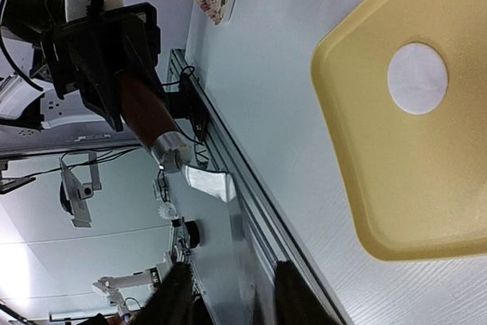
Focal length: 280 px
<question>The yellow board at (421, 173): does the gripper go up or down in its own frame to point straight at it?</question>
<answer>Down.</answer>
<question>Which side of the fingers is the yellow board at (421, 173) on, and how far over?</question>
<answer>Right 5.7 inches.</answer>
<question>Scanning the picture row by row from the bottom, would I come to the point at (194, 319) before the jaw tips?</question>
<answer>Yes.</answer>
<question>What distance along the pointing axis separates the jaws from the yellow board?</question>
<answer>Roughly 3.5 inches.</answer>
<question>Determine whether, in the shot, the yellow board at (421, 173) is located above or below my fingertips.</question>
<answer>Above.</answer>
